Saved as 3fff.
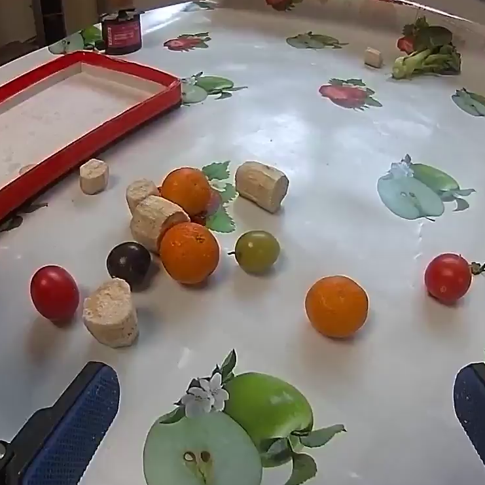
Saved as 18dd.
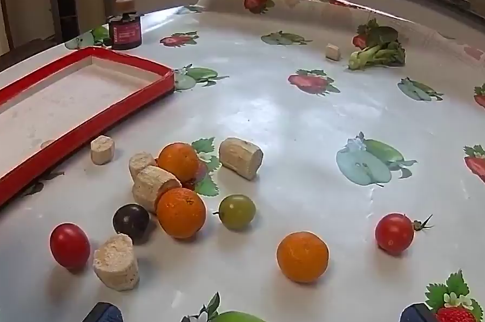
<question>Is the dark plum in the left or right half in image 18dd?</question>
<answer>Left</answer>
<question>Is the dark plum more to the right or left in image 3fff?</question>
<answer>Left</answer>
